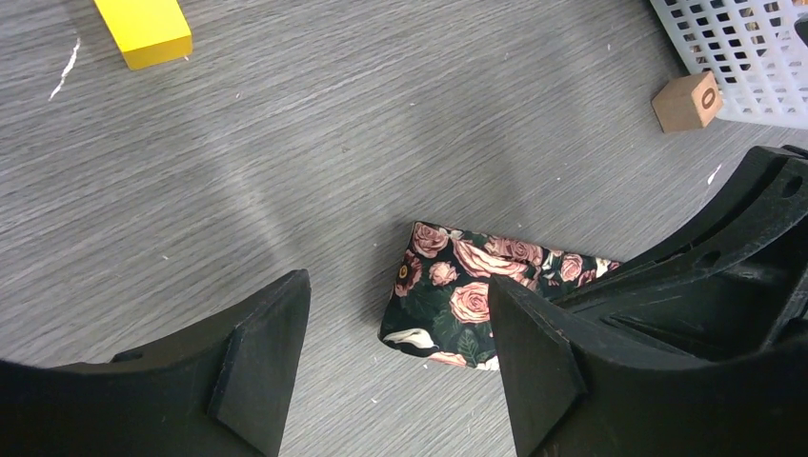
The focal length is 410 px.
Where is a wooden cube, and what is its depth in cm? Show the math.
Location: (688, 102)
Edges: (678, 78), (695, 127)
Span in the image = √((695 − 678)² + (127 − 78)²) = 52 px
Actual span ≈ 3.9 cm
Distance = focal length × actual span ÷ span in the image = 410 × 3.9 ÷ 52 = 30.8 cm
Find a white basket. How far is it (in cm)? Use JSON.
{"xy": [733, 35], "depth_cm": 26.5}
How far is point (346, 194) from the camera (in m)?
0.209
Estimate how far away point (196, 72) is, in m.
0.175
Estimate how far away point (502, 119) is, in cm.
24.9
